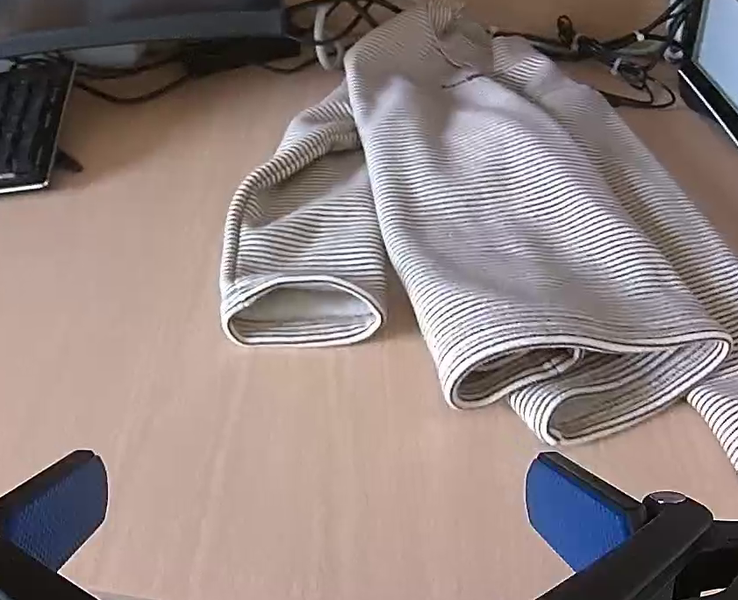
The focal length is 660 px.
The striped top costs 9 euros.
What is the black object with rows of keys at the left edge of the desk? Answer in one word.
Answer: Keyboard
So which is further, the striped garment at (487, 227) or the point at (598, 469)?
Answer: The striped garment at (487, 227)
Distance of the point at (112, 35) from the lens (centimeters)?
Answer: Approximately 42.6 centimeters
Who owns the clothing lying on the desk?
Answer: I can't tell from the photo who owns it.
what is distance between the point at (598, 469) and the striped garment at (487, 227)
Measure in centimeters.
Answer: Approximately 14.4 centimeters
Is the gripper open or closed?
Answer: The gripper is open.
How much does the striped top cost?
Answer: The striped top costs 9 euros.
